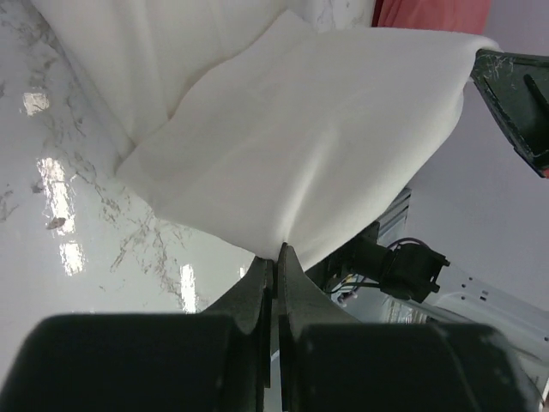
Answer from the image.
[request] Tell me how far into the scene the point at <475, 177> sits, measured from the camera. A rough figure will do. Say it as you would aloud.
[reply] seven hundred twenty-nine millimetres
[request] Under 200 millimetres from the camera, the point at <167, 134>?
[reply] no
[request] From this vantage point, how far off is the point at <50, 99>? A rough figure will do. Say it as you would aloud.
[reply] one hundred eighty-seven millimetres
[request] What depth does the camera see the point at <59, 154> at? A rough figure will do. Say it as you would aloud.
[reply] one hundred ninety-nine millimetres
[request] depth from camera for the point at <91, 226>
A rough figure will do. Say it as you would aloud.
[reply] two hundred twenty-seven millimetres
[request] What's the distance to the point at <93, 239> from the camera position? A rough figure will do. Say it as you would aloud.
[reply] two hundred thirty millimetres
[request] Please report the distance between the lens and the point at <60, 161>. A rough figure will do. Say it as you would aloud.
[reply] two hundred one millimetres
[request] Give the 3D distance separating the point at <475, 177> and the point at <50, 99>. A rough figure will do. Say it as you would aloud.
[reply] seven hundred seventy-eight millimetres
